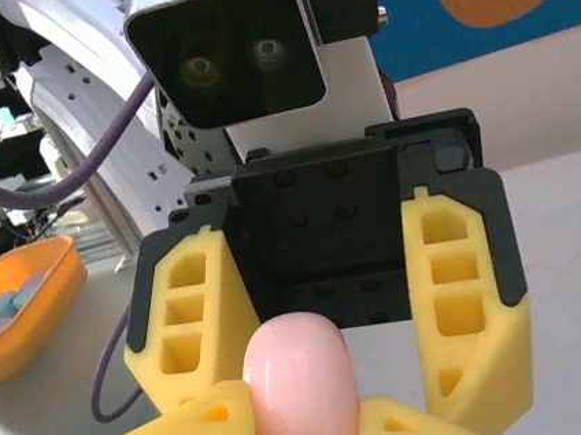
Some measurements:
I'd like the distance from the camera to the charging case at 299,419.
79 millimetres.
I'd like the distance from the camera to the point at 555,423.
363 millimetres.
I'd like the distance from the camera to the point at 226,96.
141 millimetres.
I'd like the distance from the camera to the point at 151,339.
135 millimetres.
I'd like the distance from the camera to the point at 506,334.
111 millimetres.
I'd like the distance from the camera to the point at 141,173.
425 millimetres.
